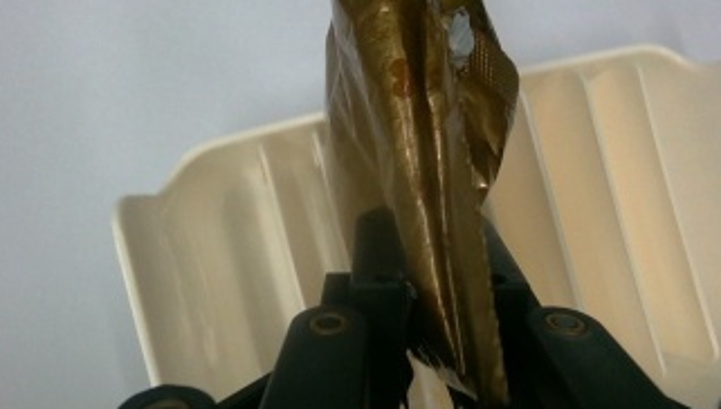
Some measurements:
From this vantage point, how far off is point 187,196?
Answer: Around 205 mm.
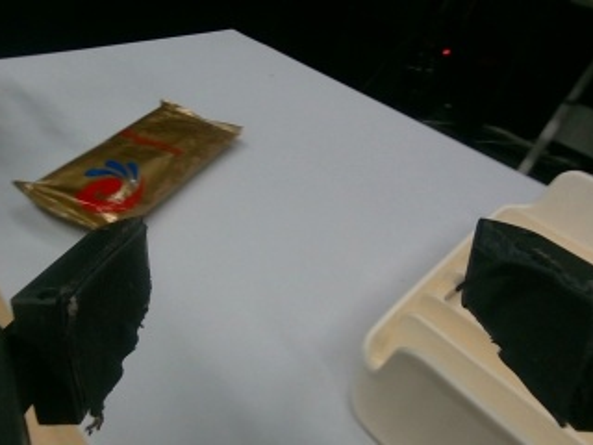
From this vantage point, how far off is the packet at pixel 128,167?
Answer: Around 309 mm.
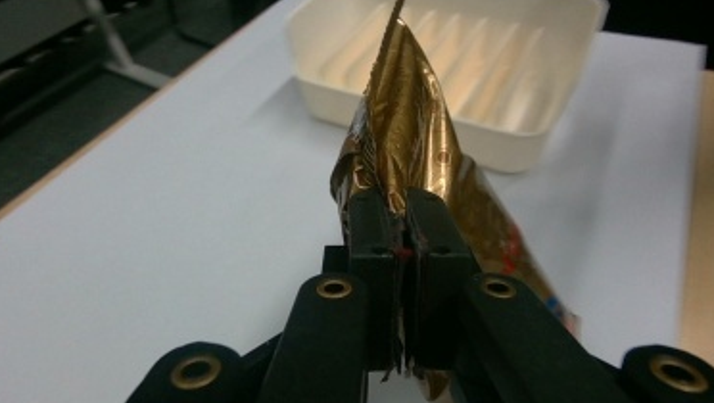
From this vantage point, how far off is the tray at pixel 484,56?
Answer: Around 357 mm.
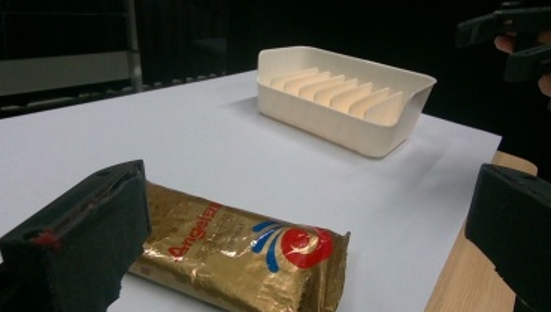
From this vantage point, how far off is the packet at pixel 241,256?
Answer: Around 211 mm.
